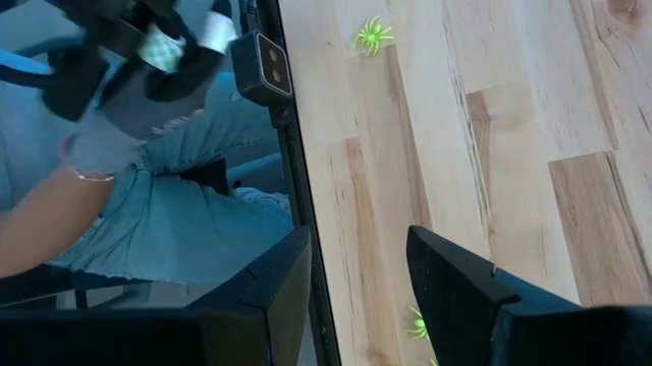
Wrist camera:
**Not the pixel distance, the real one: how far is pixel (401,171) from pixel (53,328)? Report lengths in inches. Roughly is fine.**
approx 10 in

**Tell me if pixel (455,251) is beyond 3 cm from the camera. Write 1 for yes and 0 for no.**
1

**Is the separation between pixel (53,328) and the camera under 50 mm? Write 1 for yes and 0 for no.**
1

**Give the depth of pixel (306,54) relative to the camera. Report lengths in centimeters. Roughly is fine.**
I'd estimate 30 cm.

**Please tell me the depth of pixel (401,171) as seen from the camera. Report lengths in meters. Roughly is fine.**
0.27 m from the camera.

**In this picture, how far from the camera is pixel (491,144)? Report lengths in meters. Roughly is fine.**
0.25 m or so.

